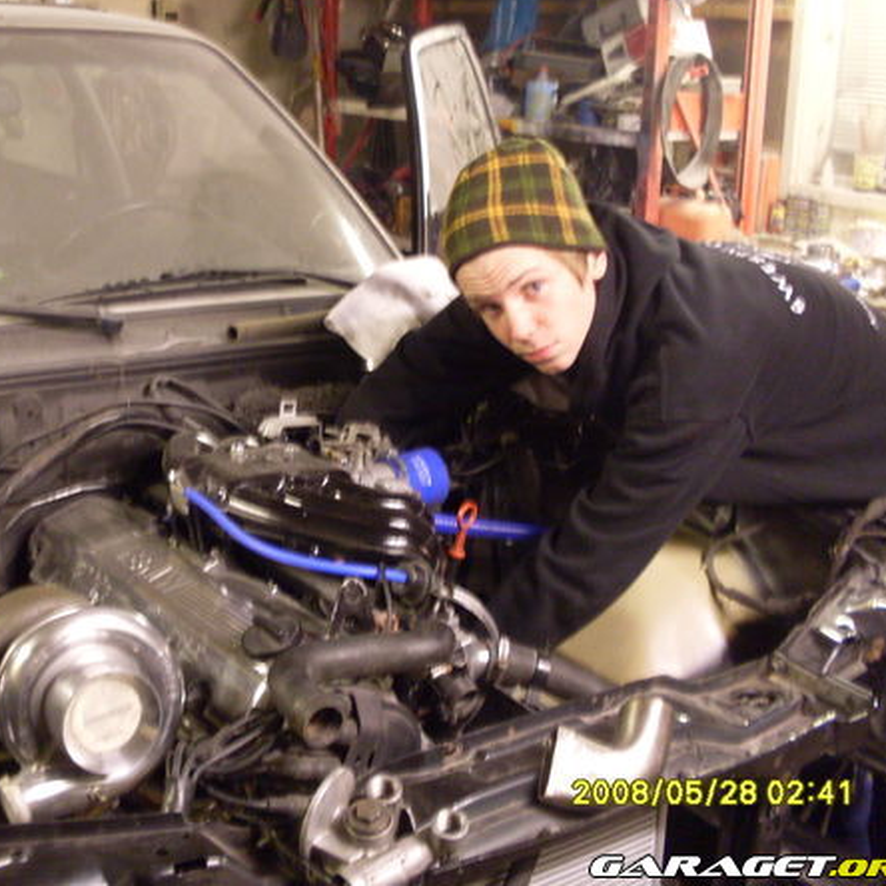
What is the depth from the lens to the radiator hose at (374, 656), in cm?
148.0
